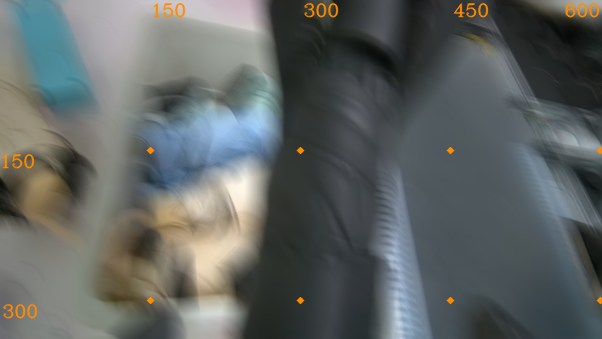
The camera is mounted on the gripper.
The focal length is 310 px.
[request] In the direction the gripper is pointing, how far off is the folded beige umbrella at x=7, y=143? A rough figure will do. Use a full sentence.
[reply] For the fingertips to be even with the folded beige umbrella at x=7, y=143, the arm must advance 207 mm.
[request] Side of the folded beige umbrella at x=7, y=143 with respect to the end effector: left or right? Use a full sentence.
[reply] The folded beige umbrella at x=7, y=143 lies to the gripper's left.
